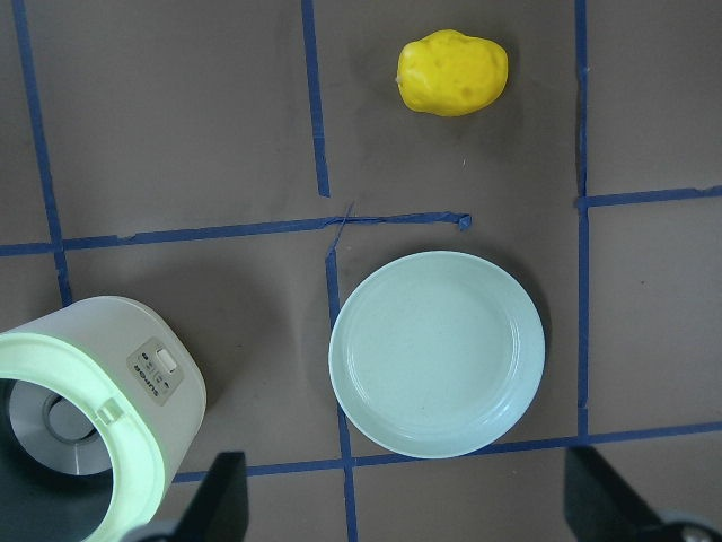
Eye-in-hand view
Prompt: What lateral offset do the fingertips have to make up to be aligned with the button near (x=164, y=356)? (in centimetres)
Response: left: 17.2 cm

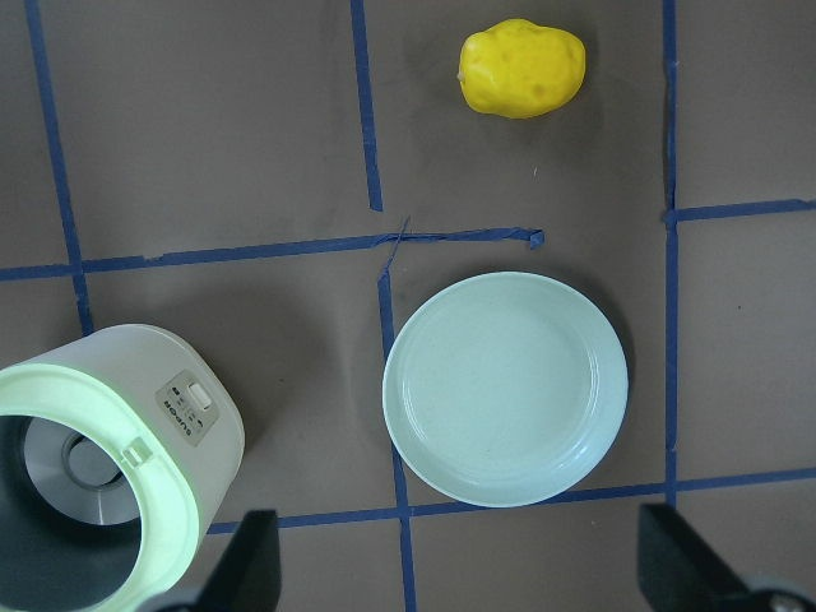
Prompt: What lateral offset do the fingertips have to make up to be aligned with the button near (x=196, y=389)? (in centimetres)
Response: left: 16.5 cm

